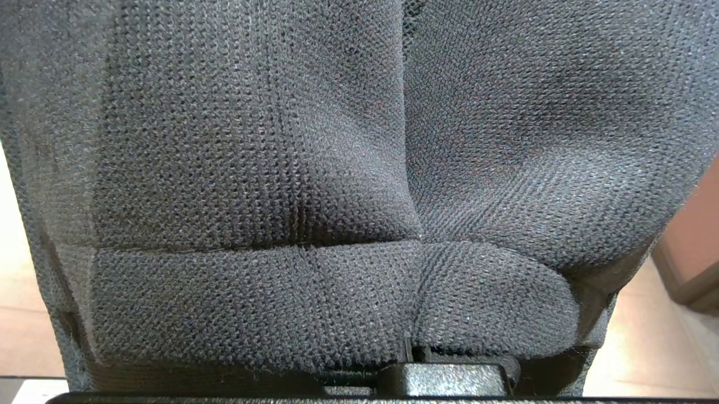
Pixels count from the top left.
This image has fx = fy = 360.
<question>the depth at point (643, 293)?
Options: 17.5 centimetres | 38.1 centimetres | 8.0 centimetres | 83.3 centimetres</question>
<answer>83.3 centimetres</answer>
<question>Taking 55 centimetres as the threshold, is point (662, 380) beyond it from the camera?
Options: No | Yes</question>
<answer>Yes</answer>
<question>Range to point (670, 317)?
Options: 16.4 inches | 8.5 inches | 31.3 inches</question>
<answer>31.3 inches</answer>
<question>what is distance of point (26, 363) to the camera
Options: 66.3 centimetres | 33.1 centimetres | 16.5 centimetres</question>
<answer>66.3 centimetres</answer>
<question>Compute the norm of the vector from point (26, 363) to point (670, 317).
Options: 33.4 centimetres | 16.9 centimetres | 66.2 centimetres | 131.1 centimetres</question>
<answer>131.1 centimetres</answer>
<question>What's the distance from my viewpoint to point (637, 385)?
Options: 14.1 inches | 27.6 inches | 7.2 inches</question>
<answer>27.6 inches</answer>
